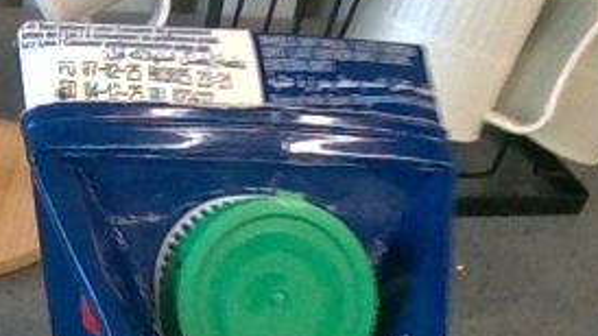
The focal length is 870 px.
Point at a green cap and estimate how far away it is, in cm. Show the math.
Location: (271, 306)
Edges: (162, 317), (376, 317)
Span in pixels = 376 − 162 = 214 px
True span ≈ 3.0 cm
Distance from the camera = focal length × true span / span in pixels = 870 × 3.0 / 214 = 12.2 cm
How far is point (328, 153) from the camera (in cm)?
12.9
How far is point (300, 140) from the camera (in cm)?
12.9
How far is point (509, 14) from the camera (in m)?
0.386
